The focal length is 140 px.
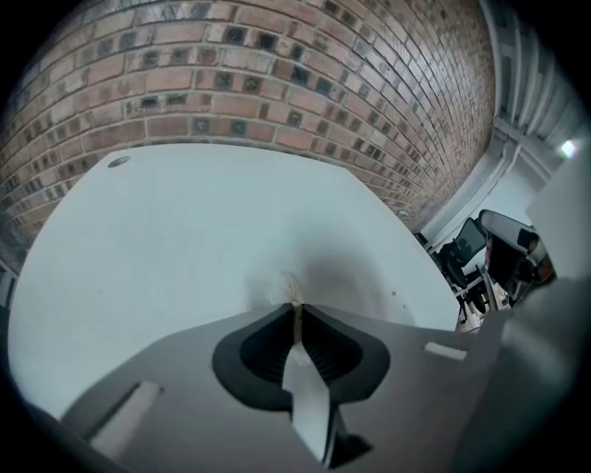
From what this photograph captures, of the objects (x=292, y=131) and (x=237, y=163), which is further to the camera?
(x=292, y=131)

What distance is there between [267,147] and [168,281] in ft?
1.41

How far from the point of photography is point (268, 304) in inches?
4.42

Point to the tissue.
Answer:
(293, 290)

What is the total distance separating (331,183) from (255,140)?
25.5 centimetres

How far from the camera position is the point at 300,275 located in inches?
5.56

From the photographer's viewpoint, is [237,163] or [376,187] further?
[376,187]

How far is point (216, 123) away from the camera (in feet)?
0.91

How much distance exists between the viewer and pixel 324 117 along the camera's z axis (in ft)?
1.17

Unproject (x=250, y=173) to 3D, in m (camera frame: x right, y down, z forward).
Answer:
(-0.085, -0.123, 0.252)

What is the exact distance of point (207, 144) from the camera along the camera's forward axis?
0.976 ft

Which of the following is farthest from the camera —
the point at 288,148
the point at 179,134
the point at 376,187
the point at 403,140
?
the point at 376,187

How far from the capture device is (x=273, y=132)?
0.35 meters

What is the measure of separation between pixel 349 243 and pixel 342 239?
0.52 inches

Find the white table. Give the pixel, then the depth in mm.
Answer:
(184, 230), 130 mm

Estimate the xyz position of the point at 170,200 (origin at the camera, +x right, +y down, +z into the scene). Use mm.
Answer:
(-168, -49, 149)

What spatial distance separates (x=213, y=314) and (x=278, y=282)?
0.06m

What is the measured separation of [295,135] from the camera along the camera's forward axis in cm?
38.1

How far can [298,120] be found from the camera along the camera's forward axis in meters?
0.35
